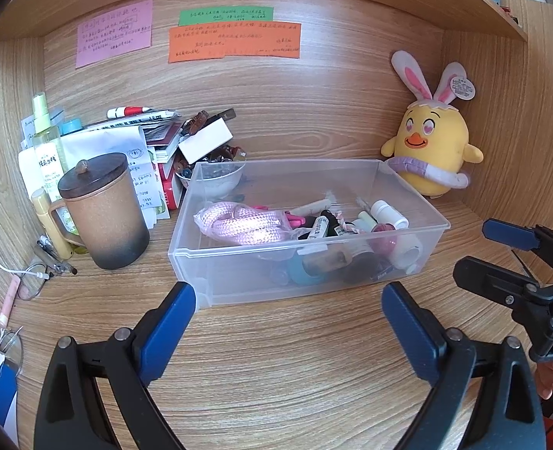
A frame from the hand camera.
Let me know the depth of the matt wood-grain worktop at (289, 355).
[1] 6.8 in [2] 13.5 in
[1] 6.8 in

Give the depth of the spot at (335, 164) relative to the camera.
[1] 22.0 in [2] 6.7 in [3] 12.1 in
[3] 12.1 in

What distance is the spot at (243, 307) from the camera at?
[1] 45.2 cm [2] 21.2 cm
[2] 21.2 cm

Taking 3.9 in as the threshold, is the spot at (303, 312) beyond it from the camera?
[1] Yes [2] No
[1] Yes

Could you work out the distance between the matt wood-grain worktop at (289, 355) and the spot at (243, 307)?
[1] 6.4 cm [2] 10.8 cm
[1] 6.4 cm

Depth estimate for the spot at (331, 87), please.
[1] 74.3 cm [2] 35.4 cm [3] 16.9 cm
[2] 35.4 cm

